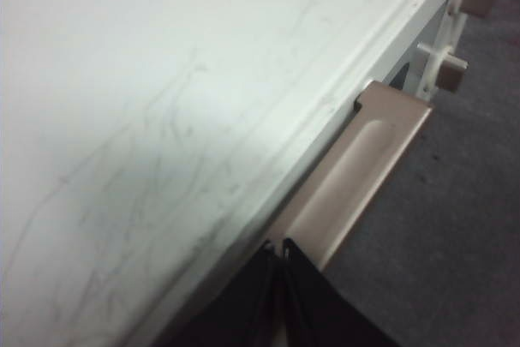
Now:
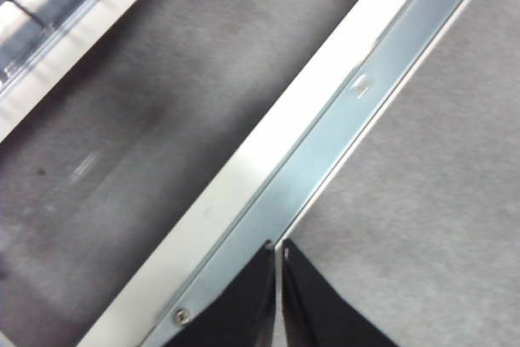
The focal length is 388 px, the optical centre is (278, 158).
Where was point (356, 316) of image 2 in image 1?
on the gripper
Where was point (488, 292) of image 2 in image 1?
out of view
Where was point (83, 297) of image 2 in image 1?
out of view
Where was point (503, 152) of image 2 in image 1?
out of view
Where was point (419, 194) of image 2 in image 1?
out of view
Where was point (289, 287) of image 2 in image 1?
on the gripper
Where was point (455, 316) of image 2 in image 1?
out of view
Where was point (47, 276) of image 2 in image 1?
out of view
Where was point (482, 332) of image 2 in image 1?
out of view
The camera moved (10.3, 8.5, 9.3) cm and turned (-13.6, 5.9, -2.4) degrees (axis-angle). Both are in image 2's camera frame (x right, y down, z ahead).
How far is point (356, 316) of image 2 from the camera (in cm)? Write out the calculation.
Match in image 1: it moves with the camera, so can't triangulate
Depth by eye ≈ 7.8 cm
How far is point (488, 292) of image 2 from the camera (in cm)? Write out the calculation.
Match in image 1: out of view, so can't triangulate
Depth by eye ≈ 19.1 cm
